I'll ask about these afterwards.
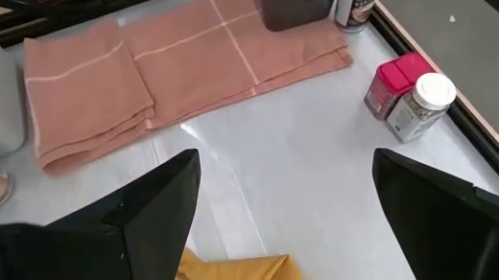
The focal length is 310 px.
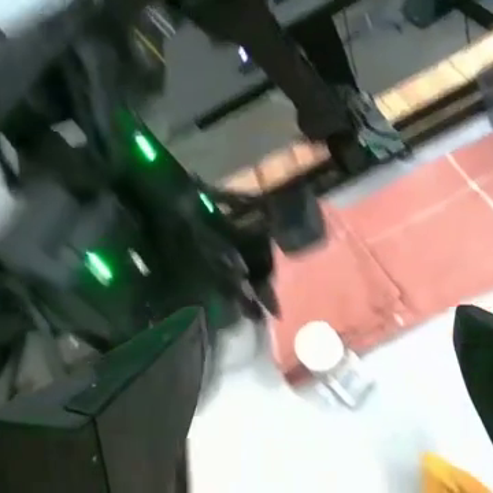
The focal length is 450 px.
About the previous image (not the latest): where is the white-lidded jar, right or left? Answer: right
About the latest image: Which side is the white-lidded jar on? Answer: right
